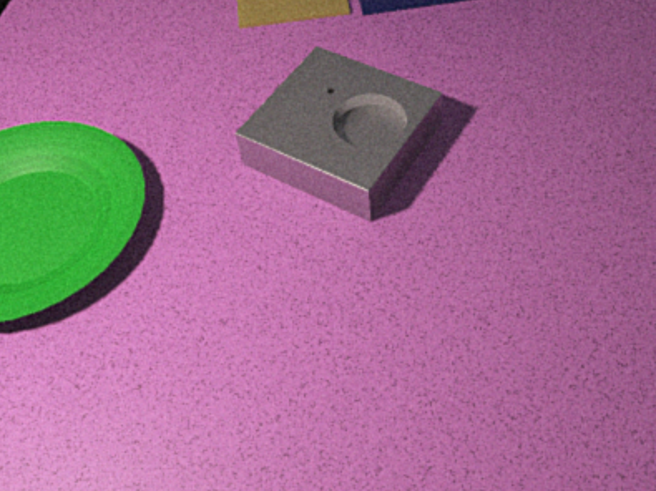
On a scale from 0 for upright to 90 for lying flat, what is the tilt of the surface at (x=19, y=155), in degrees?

67°.

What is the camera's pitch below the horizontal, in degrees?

55°.

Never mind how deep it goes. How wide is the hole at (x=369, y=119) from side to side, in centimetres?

5.1 cm.

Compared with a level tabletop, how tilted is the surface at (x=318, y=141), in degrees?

0°.

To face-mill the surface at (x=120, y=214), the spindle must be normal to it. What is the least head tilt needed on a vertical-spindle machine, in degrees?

21°.

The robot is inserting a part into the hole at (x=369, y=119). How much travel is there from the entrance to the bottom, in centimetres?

1.1 cm.

